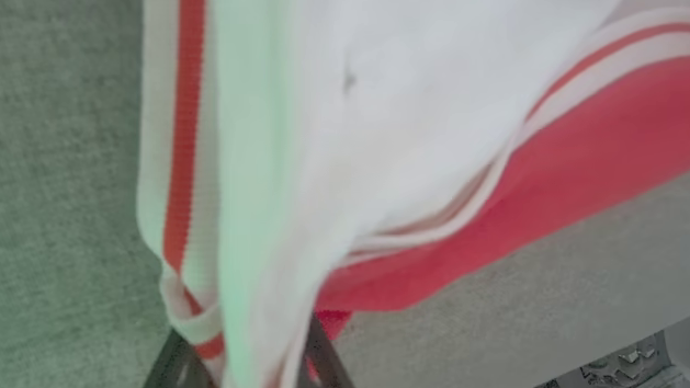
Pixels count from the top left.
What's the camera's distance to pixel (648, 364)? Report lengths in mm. 744 mm or so.
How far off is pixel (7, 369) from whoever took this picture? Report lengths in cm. Roughly 9.5 cm from the viewpoint.
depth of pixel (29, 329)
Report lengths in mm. Looks like 93 mm.
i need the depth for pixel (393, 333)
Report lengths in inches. It's roughly 6.4 in from the lens.
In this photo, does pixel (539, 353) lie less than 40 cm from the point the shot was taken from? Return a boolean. true
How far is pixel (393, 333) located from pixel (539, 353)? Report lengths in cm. They're about 7.4 cm apart.
